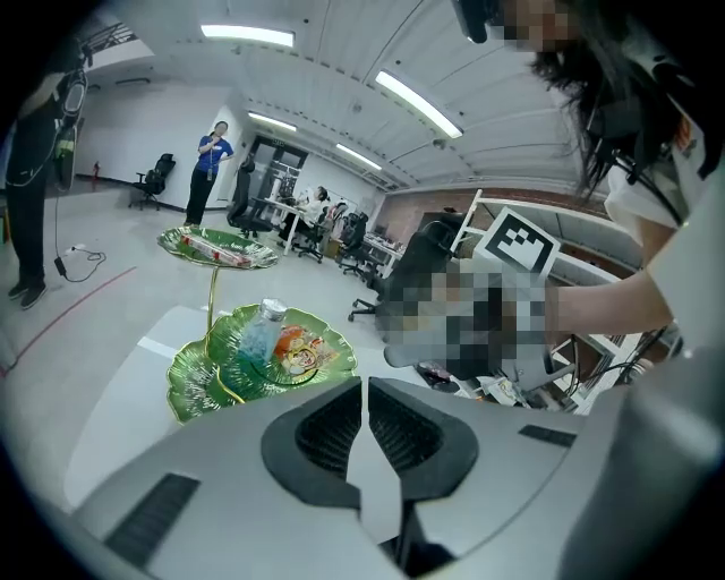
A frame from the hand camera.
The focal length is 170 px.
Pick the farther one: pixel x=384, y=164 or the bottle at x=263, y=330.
pixel x=384, y=164
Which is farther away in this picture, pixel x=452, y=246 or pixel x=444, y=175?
pixel x=444, y=175
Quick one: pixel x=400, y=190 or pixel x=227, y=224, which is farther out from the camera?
pixel x=400, y=190
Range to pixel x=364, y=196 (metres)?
4.74 m
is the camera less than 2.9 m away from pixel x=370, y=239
no
